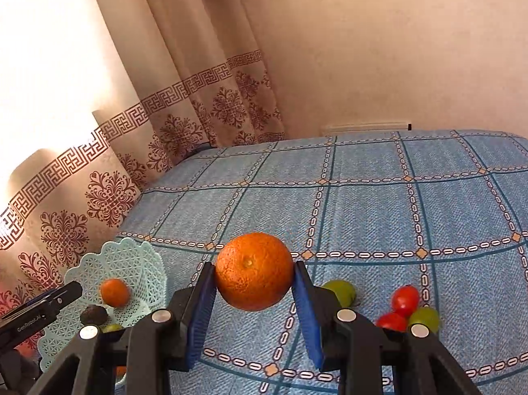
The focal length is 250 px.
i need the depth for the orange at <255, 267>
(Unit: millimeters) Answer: 106 millimeters
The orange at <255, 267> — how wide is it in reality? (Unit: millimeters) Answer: 36 millimeters
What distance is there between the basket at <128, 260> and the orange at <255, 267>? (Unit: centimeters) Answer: 25.8 centimeters
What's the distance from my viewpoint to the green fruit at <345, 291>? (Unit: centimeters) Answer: 18.8 centimeters
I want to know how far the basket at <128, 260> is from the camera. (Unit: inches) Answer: 11.7 inches
